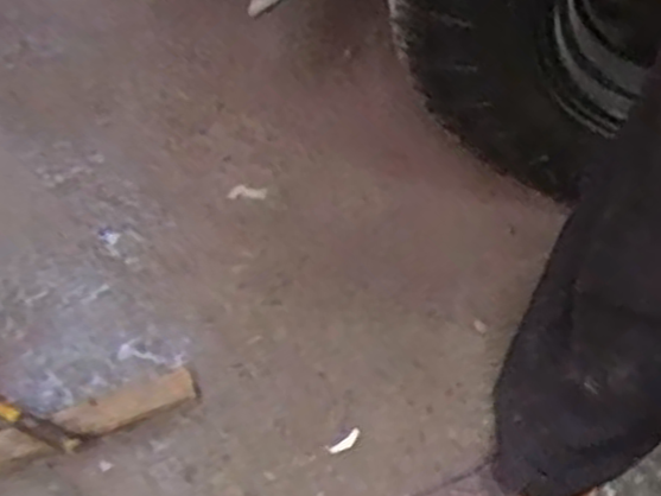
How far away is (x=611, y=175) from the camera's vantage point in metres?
0.712

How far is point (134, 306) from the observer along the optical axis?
4.082ft

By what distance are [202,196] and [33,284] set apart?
0.272 meters

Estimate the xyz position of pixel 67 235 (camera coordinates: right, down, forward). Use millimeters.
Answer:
(-386, -18, 1315)

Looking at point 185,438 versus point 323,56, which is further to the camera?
point 323,56

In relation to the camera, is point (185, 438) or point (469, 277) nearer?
point (185, 438)

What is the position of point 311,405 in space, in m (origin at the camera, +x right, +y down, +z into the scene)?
(-0.024, 0.199, 1.147)

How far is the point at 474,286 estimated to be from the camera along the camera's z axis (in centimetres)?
122.8

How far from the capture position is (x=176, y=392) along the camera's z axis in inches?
45.72

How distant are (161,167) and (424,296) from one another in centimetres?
44.8

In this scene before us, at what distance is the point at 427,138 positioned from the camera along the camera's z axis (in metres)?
1.367

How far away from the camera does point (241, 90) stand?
4.693ft

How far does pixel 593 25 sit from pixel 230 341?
0.599 meters

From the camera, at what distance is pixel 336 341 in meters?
1.200

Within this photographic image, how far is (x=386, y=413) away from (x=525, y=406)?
9.83 inches

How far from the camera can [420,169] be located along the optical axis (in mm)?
1353

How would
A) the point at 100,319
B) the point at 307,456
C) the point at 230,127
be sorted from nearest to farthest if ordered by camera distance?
the point at 307,456 < the point at 100,319 < the point at 230,127

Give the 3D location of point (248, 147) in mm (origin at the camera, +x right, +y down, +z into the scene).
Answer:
(-124, -152, 1365)

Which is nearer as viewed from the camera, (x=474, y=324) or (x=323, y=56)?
(x=474, y=324)

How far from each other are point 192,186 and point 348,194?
233mm

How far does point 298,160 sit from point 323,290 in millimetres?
232

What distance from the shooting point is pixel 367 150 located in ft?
4.527

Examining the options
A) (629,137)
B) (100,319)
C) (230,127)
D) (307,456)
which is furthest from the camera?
(230,127)
